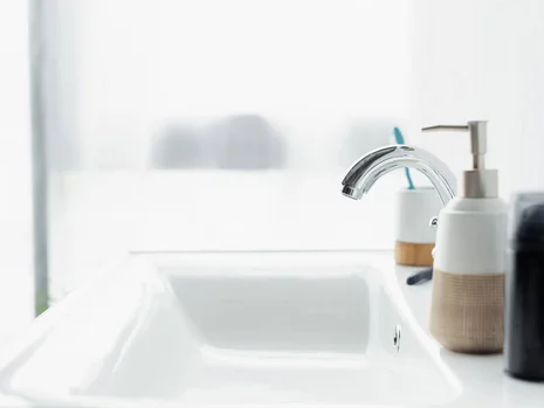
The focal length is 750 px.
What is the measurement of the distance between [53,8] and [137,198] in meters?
0.61

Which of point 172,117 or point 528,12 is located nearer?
point 528,12

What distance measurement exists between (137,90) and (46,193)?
435mm

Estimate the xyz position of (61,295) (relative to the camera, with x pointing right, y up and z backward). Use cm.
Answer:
(-65, -28, -230)

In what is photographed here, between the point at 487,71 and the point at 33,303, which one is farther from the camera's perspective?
the point at 33,303

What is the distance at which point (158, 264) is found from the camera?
115 cm

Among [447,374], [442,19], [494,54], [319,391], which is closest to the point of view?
[447,374]

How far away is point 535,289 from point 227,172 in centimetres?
171

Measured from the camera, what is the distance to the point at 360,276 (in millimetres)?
1104

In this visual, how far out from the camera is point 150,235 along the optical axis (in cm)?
225

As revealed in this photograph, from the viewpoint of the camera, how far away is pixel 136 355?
28.9 inches

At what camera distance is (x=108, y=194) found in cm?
224

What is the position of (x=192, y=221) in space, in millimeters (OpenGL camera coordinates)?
(-243, -54, -2267)

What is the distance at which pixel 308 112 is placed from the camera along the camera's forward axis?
2154mm

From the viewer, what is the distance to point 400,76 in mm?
2127

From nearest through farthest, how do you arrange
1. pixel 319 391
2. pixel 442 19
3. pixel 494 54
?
pixel 319 391, pixel 494 54, pixel 442 19

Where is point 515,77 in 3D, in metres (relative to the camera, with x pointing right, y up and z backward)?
(0.29, 0.15, -0.89)

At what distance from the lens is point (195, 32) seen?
214 cm

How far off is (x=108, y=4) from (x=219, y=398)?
5.27ft

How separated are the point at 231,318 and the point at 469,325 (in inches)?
19.4

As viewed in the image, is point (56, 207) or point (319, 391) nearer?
point (319, 391)

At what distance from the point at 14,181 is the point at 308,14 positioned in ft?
3.32

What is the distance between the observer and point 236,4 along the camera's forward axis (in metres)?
2.12
